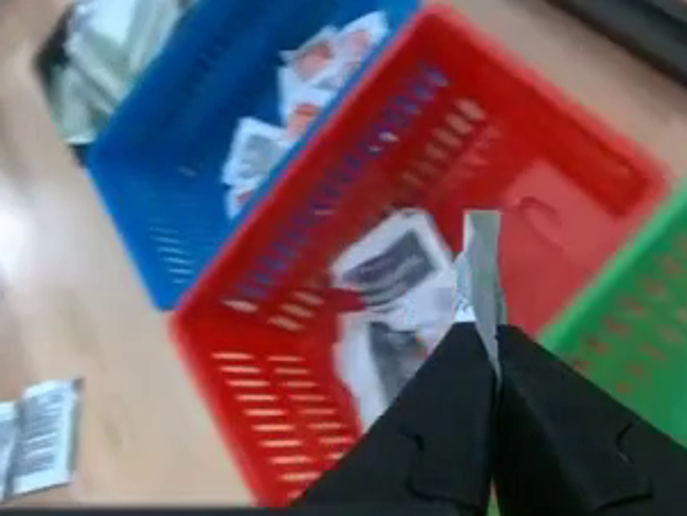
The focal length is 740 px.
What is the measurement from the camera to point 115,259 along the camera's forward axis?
0.418m

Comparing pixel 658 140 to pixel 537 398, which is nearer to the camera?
pixel 537 398

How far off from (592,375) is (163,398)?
0.223m

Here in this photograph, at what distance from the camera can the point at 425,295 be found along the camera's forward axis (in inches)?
10.59

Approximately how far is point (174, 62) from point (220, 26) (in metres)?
0.026

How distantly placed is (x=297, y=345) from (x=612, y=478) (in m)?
0.247

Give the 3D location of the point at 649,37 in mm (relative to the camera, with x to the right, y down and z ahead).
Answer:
(103, -74, 239)

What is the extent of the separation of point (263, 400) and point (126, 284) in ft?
0.546

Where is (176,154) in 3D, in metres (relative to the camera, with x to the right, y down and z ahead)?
(-0.079, -0.051, 0.367)

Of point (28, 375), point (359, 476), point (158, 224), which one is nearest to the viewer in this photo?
point (359, 476)

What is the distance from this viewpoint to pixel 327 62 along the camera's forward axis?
0.336 metres

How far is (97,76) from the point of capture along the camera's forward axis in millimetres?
397

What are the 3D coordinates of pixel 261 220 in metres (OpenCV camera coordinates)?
(-0.029, -0.014, 0.271)

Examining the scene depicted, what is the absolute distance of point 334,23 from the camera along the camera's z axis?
34.7 cm

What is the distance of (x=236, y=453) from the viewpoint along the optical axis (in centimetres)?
24.5

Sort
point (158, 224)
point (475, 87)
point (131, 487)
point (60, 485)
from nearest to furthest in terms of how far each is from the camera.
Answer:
point (475, 87) → point (158, 224) → point (131, 487) → point (60, 485)

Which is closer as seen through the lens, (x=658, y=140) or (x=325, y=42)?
(x=658, y=140)

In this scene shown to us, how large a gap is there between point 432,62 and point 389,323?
0.093 meters

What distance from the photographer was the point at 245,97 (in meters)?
0.363

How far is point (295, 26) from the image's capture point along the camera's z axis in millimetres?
350

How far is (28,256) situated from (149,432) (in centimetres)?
17.3

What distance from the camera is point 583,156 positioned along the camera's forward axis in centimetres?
22.6

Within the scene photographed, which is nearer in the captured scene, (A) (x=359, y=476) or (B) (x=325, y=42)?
(A) (x=359, y=476)
